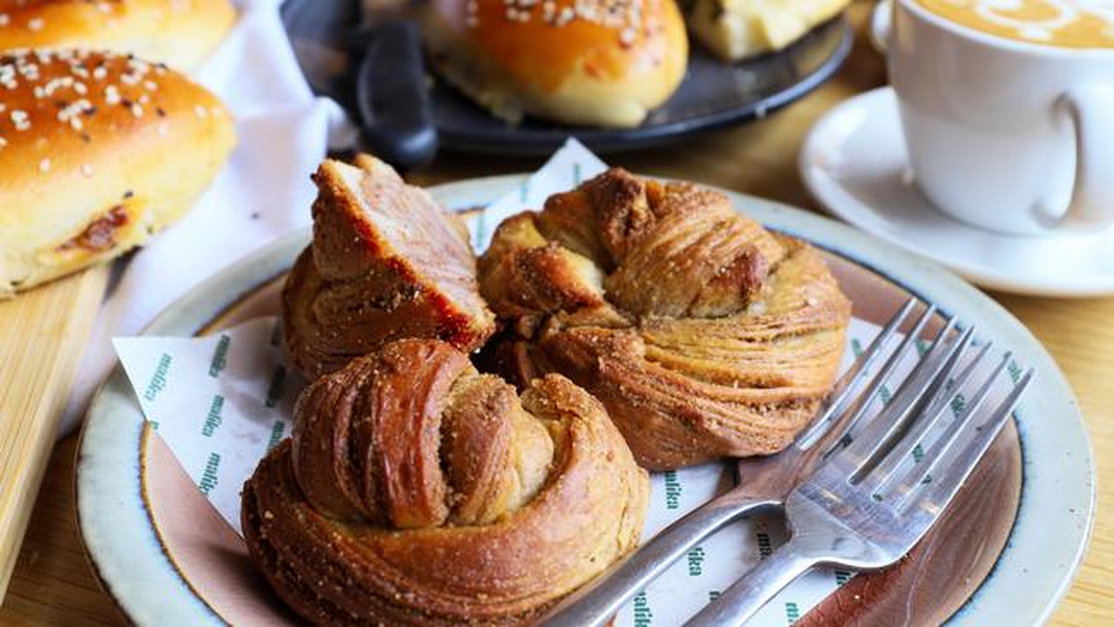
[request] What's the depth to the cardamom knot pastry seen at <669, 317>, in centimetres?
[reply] 44.8 cm
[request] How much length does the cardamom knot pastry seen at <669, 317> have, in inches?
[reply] 3.7 in
